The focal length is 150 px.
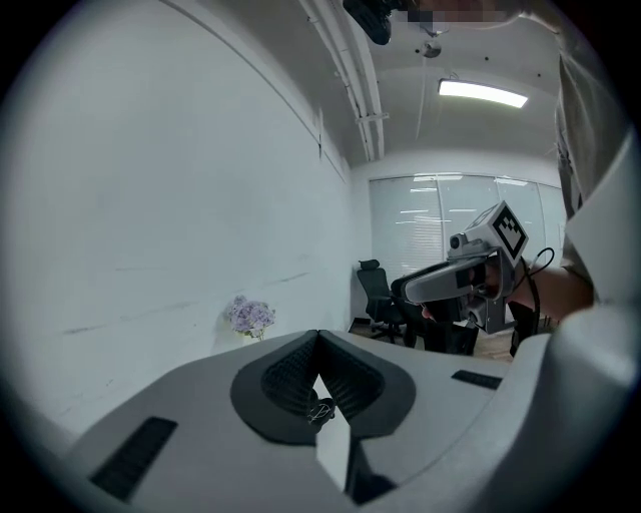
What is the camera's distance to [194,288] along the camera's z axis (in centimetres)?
33.8

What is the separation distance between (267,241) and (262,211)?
0.13 metres

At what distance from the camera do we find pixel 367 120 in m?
1.25

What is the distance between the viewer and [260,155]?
55.2 centimetres

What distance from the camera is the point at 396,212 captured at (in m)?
2.00

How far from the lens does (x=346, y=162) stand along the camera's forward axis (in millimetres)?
1998

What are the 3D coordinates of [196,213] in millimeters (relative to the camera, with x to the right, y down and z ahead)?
(-339, -117, 343)

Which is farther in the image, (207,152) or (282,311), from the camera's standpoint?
(282,311)

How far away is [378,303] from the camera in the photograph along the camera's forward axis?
1.53 metres

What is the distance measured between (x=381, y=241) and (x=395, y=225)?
30.8cm

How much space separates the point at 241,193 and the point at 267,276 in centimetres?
33.6

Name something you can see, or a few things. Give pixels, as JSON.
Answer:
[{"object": "glasses", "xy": [321, 412]}]

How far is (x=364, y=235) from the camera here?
218.0 cm

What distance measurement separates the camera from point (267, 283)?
608mm

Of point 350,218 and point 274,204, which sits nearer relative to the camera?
point 274,204

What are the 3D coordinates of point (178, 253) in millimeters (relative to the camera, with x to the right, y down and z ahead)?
(-357, -6, 302)

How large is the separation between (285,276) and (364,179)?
2085 mm

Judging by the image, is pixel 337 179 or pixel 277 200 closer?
pixel 277 200
